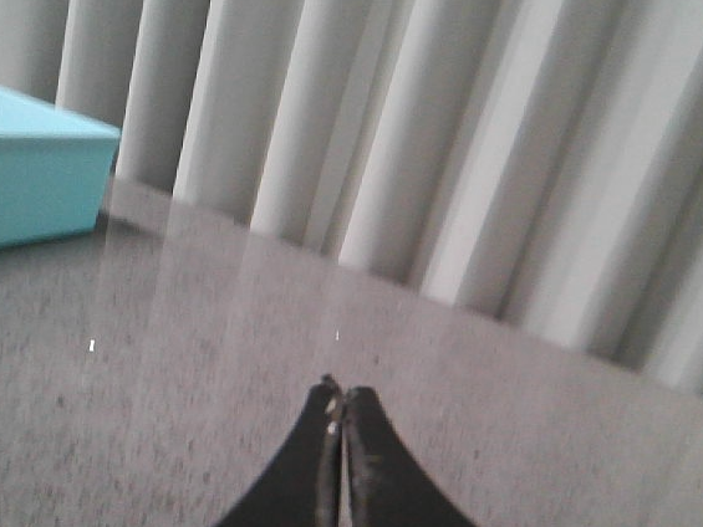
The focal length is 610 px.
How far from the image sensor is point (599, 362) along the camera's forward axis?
2.100 ft

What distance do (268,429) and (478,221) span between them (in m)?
0.372

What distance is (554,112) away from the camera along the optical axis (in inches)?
24.59

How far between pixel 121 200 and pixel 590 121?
20.75 inches

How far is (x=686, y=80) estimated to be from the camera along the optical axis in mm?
570

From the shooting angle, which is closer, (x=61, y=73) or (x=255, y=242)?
(x=255, y=242)

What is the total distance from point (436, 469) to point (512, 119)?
38.4 centimetres

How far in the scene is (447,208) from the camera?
69.4cm

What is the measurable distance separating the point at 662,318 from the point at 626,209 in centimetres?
13.2

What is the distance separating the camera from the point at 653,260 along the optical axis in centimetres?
64.0

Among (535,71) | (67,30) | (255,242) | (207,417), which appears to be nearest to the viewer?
(207,417)

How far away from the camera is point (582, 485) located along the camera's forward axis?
1.353ft

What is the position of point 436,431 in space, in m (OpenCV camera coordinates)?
(0.059, 0.117, 0.424)

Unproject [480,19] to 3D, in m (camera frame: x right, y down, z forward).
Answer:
(0.134, -0.253, 0.635)

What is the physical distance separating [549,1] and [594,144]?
0.489ft

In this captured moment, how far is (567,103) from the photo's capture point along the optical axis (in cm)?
62.5

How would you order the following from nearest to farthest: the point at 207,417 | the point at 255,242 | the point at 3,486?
the point at 3,486 → the point at 207,417 → the point at 255,242

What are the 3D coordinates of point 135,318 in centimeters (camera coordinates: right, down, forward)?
(-16.2, 4.1, 45.7)

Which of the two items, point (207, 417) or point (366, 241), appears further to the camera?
point (366, 241)

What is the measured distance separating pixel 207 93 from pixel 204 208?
14.1cm

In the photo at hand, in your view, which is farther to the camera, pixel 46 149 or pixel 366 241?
pixel 366 241

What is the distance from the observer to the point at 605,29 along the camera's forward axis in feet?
1.991

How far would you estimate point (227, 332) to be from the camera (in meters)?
0.478
